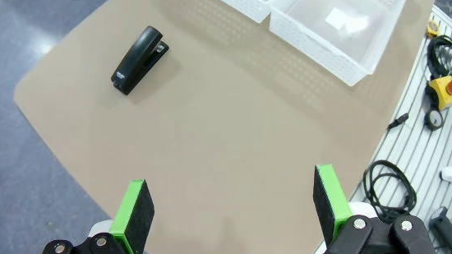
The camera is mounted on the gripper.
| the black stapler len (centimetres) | 11.6 |
